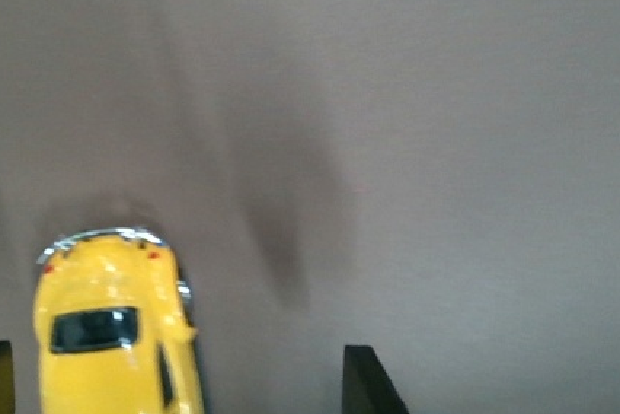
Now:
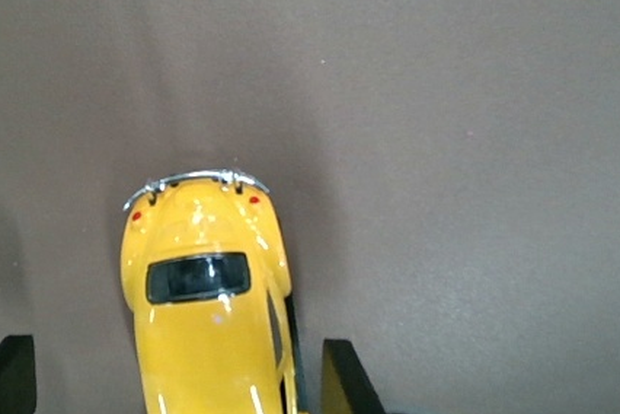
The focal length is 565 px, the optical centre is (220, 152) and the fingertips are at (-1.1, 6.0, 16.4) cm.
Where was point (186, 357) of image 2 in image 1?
[83, 401]
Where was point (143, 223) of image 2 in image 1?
[54, 277]
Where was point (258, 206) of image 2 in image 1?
[156, 261]
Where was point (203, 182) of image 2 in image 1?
[110, 239]
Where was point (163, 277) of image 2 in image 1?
[65, 329]
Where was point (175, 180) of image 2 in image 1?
[88, 235]
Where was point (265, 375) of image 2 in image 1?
out of view
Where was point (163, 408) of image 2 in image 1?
out of view
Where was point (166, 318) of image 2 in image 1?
[65, 366]
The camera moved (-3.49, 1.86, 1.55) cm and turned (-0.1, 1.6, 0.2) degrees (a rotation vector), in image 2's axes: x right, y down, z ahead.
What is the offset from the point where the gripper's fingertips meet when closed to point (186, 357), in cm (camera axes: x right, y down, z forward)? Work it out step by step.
Match in image 1: (83, 401)
Lens distortion: small
With the camera's turn undone = (83, 401) rotated by (0.1, -1.6, -0.2) degrees = (67, 402)
Parallax in x = 67 - 186 = -119 px
Pixels from centre = 67 - 220 = -153 px
Depth = (focal length * move right - pixels from centre * move ahead) / parallax = (565 * (-3.49) - (-153) * 1.55) / (-119) = (-1971.85 - (-237.15)) / (-119) = -1734.7 / (-119) = 14.6 cm
Right of the camera = (x - centre x) * depth / focal length = (186 - 220) * 14.6 / 565 = -0.9 cm
Down from the camera = (y - centre y) * depth / focal length = (357 - 152) * 14.6 / 565 = 5.3 cm
From the fingertips = (right, down, depth) - fingertips = (-0.9, 5.3, 14.6) - (-1.1, 6.0, 16.4) = (0.2, -0.7, -1.8) cm
Would the fingertips close on that exact spot? yes
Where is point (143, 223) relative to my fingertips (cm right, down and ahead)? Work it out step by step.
Match in image 1: (54, 277)
Lens distortion: small
With the camera's turn undone = (54, 277) rotated by (0.1, -1.6, -0.2) degrees = (37, 278)
Parallax in x = 37 - 143 = -106 px
Pixels from centre = 37 - 220 = -183 px
Depth = (focal length * move right - pixels from centre * move ahead) / parallax = (565 * (-3.49) - (-183) * 1.55) / (-106) = (-1971.85 - (-283.65)) / (-106) = -1688.2 / (-106) = 15.9 cm
Right of the camera = (x - centre x) * depth / focal length = (143 - 220) * 15.9 / 565 = -2.2 cm
Down from the camera = (y - centre y) * depth / focal length = (223 - 152) * 15.9 / 565 = 2.0 cm
From the fingertips = (right, down, depth) - fingertips = (-2.2, 2.0, 15.9) - (-1.1, 6.0, 16.4) = (-1.1, -4.0, -0.5) cm
Would the fingertips close on that exact spot? no
